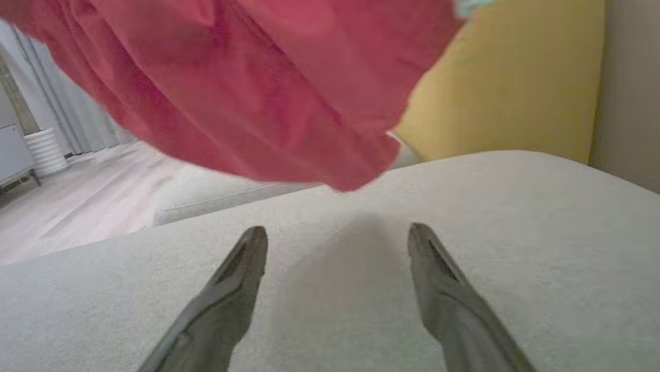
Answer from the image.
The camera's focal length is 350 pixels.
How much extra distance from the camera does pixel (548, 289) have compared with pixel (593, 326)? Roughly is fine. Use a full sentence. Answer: The extra depth of pixel (548, 289) over pixel (593, 326) is 0.03 meters.
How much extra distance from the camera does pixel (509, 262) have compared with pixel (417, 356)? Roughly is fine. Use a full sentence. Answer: The extra depth of pixel (509, 262) over pixel (417, 356) is 0.06 meters.
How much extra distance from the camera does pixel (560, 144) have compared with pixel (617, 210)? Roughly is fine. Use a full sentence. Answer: The extra depth of pixel (560, 144) over pixel (617, 210) is 0.34 meters.
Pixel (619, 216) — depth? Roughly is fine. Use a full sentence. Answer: Judging by eye, pixel (619, 216) is 0.31 meters from the camera.
